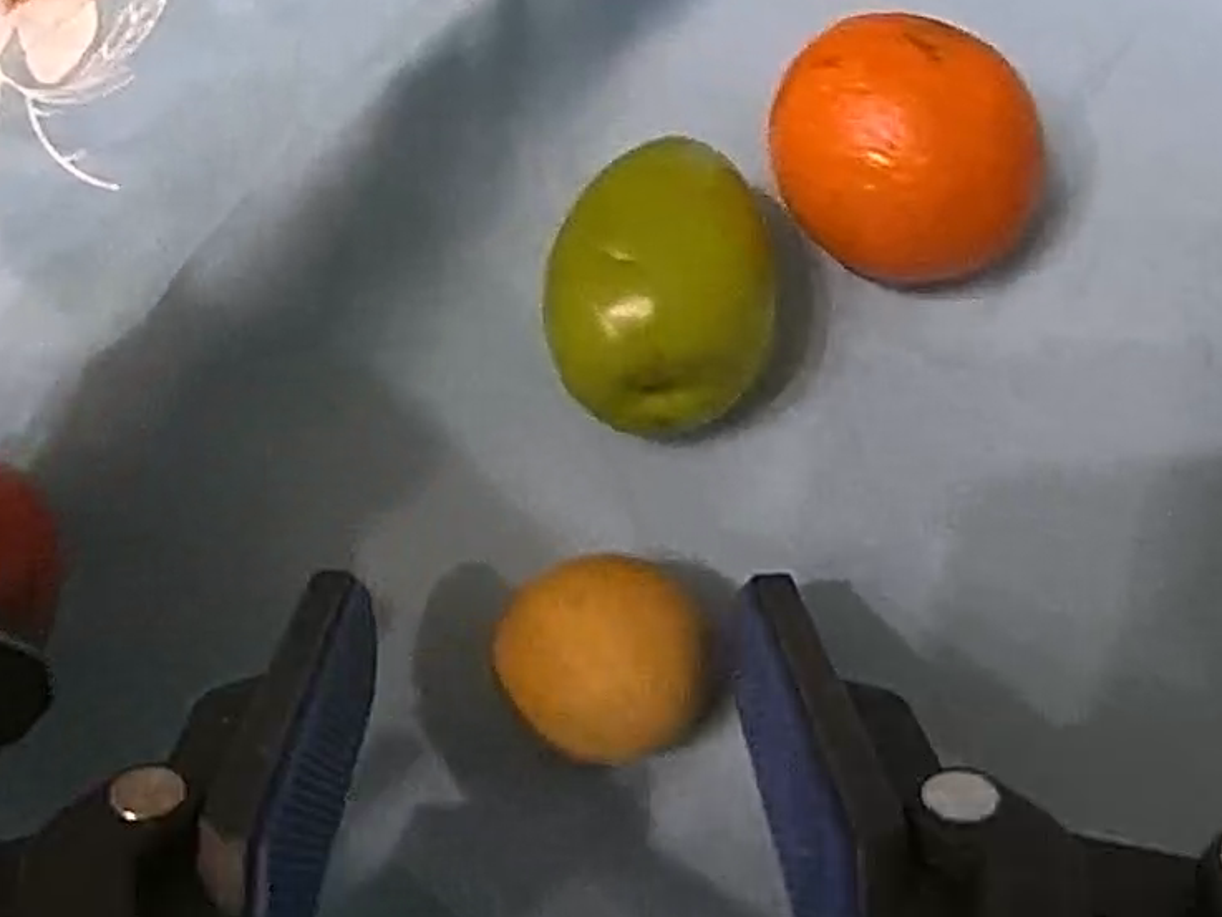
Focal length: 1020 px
### Give me the depth of the orange near (904, 145). [centimeters] Spell it out.
Thirteen centimetres.

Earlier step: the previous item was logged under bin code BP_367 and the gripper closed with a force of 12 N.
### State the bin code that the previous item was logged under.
BP_367

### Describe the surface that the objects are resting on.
The objects rest on a pale blue-grey surface that looks like a cloth, with a floral design at one corner.

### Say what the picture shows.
A gripper's two open jaws are on either side of a small yellow-orange fruit, with a green fruit and an orange citrus fruit further away and part of a red object at the left edge.

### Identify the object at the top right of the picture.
It is a round, bright orange citrus fruit with shiny skin.

